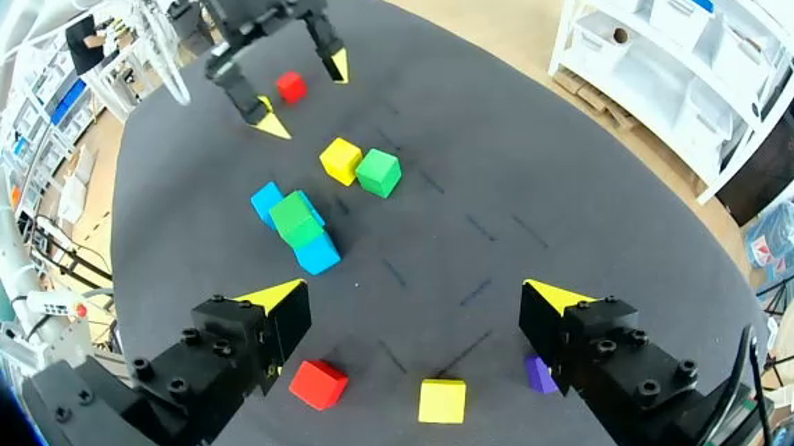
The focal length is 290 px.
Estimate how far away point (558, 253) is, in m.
0.241
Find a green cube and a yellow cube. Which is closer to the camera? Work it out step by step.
Green cube: pixel (378, 171), depth ≈ 26.3 cm
Yellow cube: pixel (442, 396), depth ≈ 15.9 cm
Comparison: 15.9 < 26.3
Answer: yellow cube
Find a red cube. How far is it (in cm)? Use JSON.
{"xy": [319, 385], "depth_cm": 16.3}
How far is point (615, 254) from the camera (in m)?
0.233
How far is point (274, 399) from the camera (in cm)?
17.6
